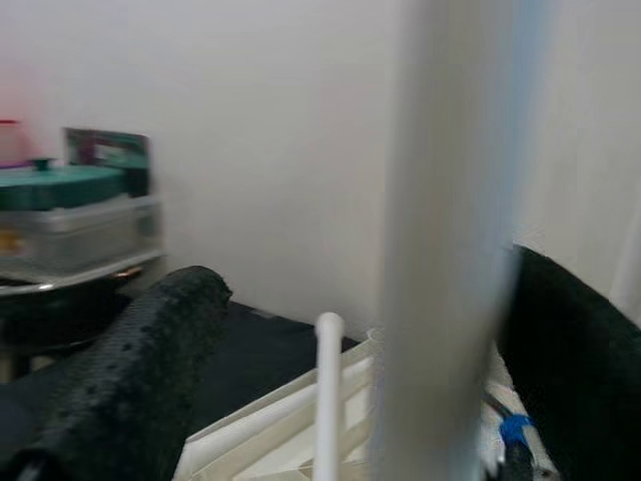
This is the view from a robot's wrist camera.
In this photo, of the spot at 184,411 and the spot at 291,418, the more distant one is the spot at 291,418.
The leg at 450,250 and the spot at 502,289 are 1.5 cm apart.
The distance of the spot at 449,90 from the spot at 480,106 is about 0.6 cm.
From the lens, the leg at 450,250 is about 7.3 cm away.
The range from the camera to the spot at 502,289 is 7.9 cm.
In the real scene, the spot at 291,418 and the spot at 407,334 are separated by 49.1 cm, point to point.
